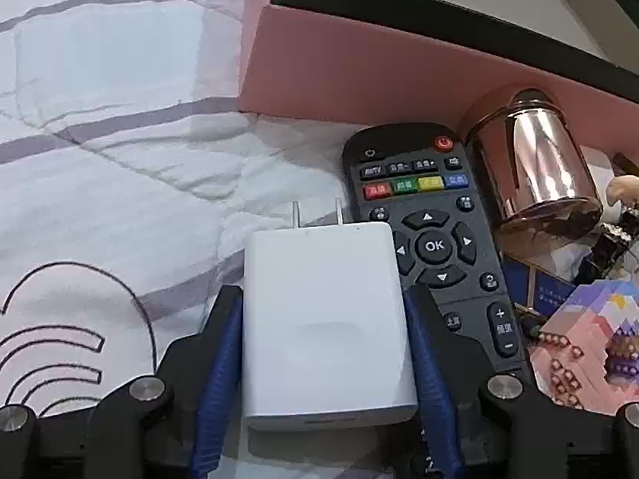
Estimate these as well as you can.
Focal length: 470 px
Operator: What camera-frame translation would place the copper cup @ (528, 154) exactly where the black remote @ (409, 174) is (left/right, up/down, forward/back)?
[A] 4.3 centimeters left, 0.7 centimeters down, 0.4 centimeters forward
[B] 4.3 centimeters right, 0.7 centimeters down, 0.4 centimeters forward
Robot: [A]
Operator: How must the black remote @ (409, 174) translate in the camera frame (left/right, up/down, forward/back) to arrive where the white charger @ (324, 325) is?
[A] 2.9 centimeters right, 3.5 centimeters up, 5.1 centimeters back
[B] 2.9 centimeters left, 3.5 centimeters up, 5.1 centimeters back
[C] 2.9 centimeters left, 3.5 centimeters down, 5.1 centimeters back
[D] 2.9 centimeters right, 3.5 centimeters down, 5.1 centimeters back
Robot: [C]
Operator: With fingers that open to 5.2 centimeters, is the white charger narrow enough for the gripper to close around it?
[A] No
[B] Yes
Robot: [B]
